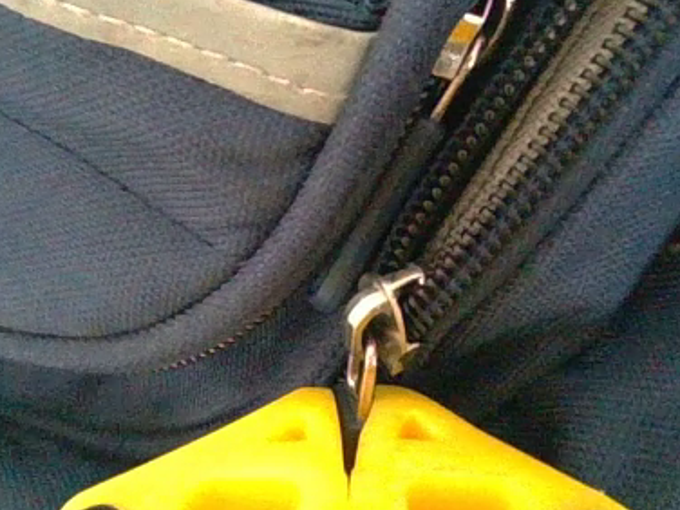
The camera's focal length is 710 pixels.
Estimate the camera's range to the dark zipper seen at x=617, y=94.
Roughly 3.1 inches.
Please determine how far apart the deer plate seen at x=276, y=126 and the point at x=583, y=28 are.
Can't see any deer plate.
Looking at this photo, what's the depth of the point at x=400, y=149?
Roughly 3.6 inches.
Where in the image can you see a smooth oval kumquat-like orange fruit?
Can't see any smooth oval kumquat-like orange fruit.
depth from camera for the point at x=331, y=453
Roughly 3.0 inches.
